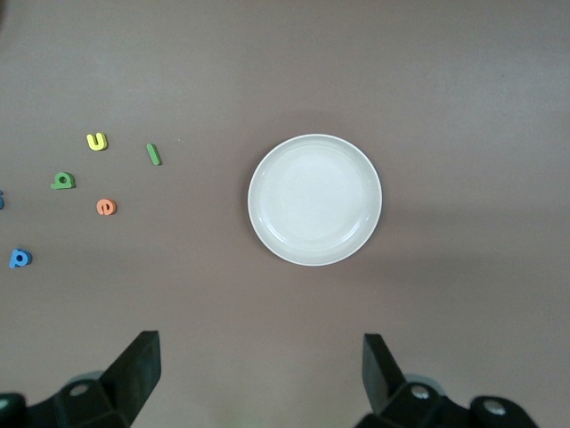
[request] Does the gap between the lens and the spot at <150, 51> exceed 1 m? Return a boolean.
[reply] false
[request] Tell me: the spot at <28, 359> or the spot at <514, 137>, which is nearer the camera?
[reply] the spot at <514, 137>
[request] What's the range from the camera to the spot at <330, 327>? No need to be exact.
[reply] 0.58 m
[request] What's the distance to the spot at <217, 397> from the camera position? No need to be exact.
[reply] 0.61 m
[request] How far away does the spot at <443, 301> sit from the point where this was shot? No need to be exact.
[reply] 0.57 m
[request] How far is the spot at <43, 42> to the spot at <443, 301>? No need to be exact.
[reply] 0.72 m
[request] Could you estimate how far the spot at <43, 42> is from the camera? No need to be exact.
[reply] 0.48 m
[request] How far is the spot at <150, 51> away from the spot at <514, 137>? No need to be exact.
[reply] 0.55 m
